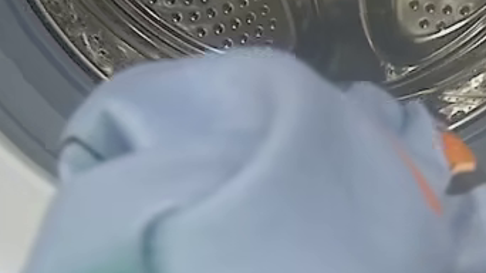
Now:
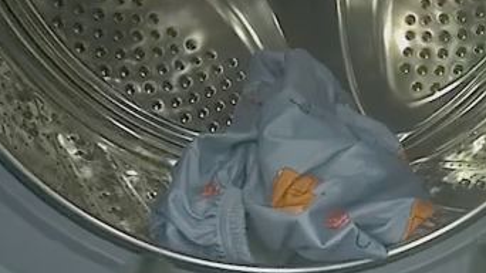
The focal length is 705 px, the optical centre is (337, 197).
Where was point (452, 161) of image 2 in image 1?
[450, 95]
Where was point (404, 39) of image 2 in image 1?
out of view
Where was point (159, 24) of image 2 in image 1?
out of view
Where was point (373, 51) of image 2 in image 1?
out of view
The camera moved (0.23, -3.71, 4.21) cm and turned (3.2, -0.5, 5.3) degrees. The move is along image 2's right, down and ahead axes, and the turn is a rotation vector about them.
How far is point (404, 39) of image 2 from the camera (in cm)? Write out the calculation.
Match in image 1: out of view, so can't triangulate
Depth ≈ 63.1 cm
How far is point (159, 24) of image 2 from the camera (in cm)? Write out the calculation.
Match in image 1: out of view, so can't triangulate
Depth ≈ 58.9 cm
